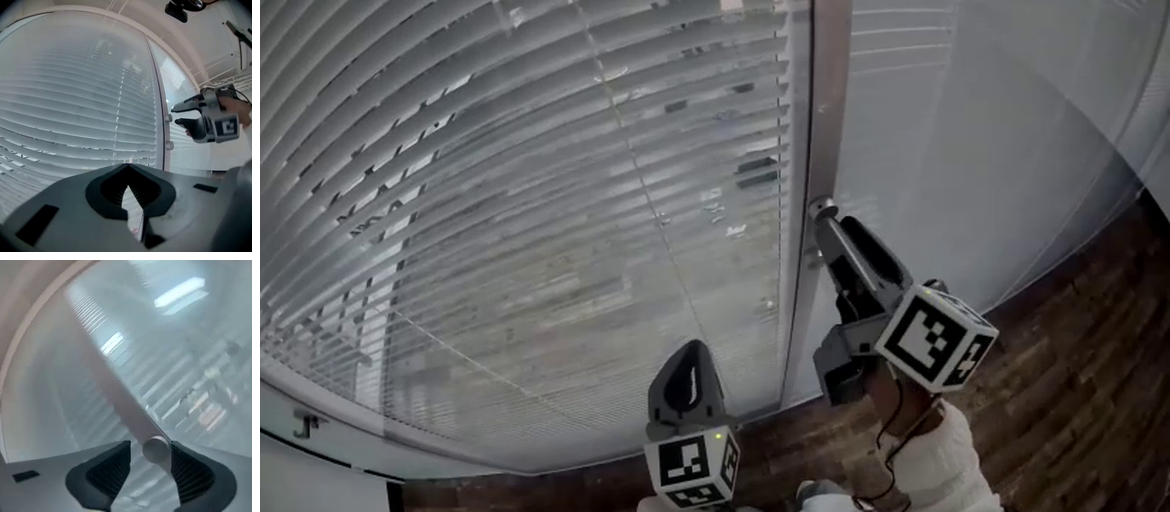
[INFO] shallower of point (90, 361) and the small round knob located at (156, 449): the small round knob located at (156, 449)
[INFO] 3D distance between point (176, 434) and the small round knob located at (156, 449): 6 cm
[INFO] nearest to cam (point (162, 367)|point (176, 434)): point (176, 434)
[INFO] measured depth of point (144, 463): 16 cm
